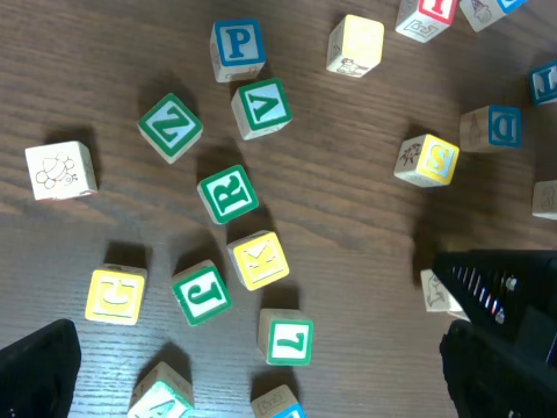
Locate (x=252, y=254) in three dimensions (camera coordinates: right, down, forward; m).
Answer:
(-0.017, 0.029, 0.242)

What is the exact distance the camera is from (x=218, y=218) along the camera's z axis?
0.237 metres

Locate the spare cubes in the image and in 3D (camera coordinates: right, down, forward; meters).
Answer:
(226,194), at (-0.033, -0.009, 0.238)

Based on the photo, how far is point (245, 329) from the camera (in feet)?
0.887

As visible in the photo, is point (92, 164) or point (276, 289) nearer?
point (92, 164)

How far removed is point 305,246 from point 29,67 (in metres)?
0.224

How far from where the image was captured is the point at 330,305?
0.288 metres

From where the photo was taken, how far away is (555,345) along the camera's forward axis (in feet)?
0.573

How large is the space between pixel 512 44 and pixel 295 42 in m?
0.200

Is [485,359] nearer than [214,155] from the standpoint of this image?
Yes

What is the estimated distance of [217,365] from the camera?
0.265 meters

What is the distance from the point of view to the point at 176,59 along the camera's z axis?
26.1cm

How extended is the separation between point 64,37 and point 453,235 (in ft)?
1.069

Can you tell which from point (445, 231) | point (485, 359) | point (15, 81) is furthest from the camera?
point (445, 231)

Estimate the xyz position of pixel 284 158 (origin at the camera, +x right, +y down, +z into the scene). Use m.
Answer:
(0.004, -0.037, 0.281)

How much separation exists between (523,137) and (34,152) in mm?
380

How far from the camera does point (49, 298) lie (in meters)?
0.236

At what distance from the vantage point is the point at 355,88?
0.297m
